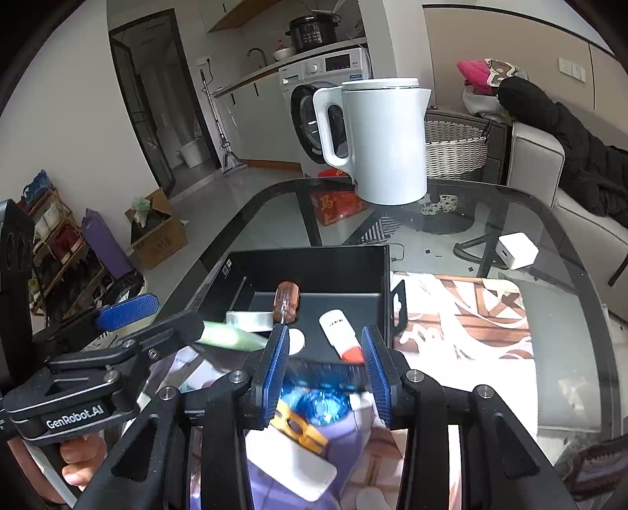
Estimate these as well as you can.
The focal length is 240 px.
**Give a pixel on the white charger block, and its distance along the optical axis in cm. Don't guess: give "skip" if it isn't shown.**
517,250, 24.6 centimeters

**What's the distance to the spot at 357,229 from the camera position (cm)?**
37.3 centimeters

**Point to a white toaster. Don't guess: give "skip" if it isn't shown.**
skip

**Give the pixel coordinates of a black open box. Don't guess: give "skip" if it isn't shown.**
314,270

